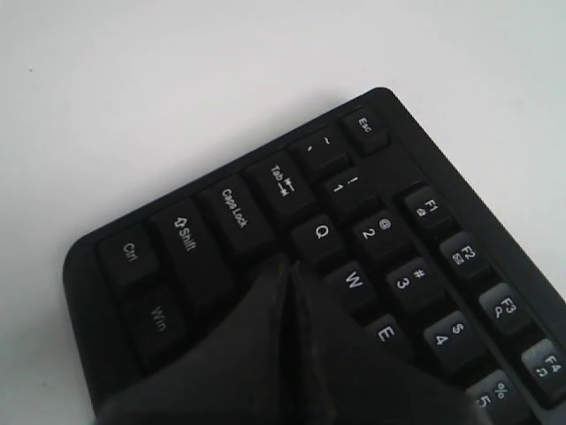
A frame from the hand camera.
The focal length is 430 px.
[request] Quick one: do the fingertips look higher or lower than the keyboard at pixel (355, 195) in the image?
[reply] lower
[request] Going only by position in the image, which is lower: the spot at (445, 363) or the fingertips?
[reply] the spot at (445, 363)
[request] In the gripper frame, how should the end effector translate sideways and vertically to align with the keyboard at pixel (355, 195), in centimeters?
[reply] right 2.4 cm, up 2.1 cm
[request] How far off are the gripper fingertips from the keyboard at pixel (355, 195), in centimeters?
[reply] 5.1 cm
